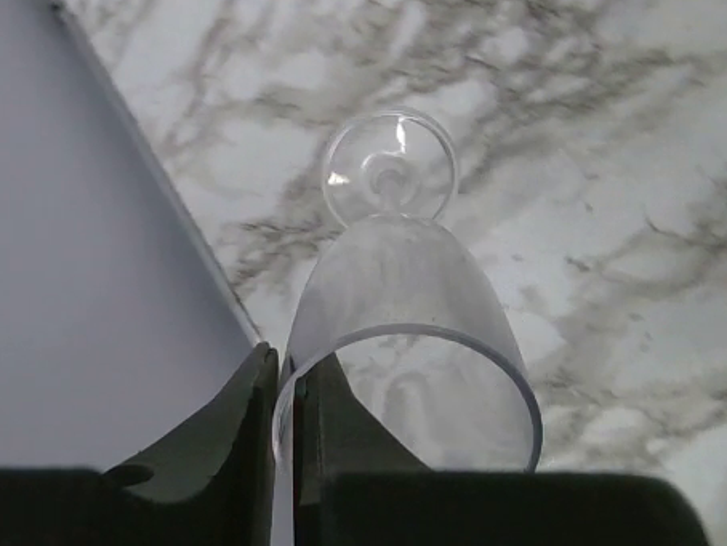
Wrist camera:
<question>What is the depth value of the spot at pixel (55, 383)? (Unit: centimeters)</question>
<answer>Around 41.0cm.</answer>
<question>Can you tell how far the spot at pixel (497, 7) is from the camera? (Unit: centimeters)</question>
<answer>I'd say 41.6cm.</answer>
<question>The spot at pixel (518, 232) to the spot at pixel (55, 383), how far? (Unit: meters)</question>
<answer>My estimate is 0.329m.</answer>
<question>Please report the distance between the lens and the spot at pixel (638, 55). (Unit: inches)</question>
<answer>It's about 15.2in away.</answer>
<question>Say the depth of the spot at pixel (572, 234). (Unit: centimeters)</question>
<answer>Around 41.8cm.</answer>
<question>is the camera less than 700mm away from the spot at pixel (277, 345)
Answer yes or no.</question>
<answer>Yes</answer>
